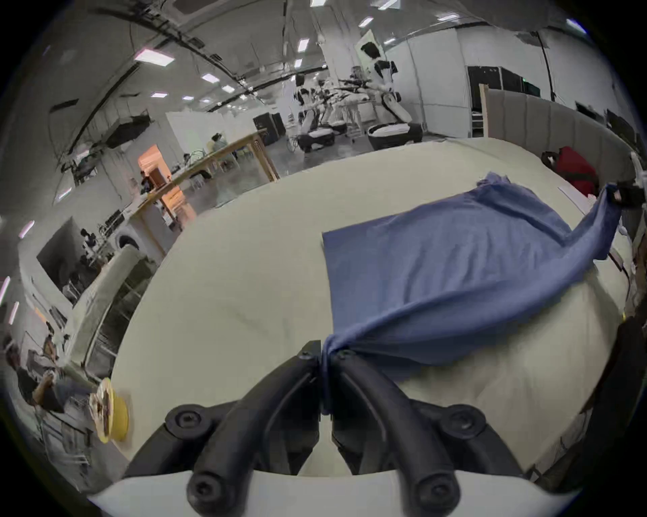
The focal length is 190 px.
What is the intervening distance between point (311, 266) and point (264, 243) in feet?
0.618

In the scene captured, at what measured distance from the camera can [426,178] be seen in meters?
0.522

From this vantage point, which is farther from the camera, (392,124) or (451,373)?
(392,124)

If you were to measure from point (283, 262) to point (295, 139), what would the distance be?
3656mm

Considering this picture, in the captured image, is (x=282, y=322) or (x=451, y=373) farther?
(x=282, y=322)

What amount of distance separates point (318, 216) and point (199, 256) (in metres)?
0.442

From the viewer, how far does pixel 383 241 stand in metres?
0.366

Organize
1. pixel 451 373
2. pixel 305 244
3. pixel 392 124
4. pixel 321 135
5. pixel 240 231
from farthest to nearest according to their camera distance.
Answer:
pixel 321 135, pixel 392 124, pixel 240 231, pixel 305 244, pixel 451 373

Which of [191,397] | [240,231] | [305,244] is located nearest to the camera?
[191,397]

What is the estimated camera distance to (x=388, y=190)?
52.1 centimetres

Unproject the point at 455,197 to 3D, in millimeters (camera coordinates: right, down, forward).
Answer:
(342, -162, 404)

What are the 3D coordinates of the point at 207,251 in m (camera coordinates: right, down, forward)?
(-0.408, -0.026, 0.591)

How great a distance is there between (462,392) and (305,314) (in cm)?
25.7

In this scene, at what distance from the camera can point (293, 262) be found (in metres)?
0.408

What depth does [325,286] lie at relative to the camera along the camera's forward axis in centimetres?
33.4

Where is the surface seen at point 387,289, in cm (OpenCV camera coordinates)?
(9.9, 4.7, 28.6)

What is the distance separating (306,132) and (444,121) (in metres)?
2.402

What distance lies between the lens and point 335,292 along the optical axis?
1.027ft

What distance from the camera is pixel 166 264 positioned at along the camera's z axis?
0.669m

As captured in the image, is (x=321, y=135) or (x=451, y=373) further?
(x=321, y=135)

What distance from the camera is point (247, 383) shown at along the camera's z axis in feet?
0.784

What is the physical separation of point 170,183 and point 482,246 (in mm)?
2092

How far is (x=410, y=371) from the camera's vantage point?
0.179 m
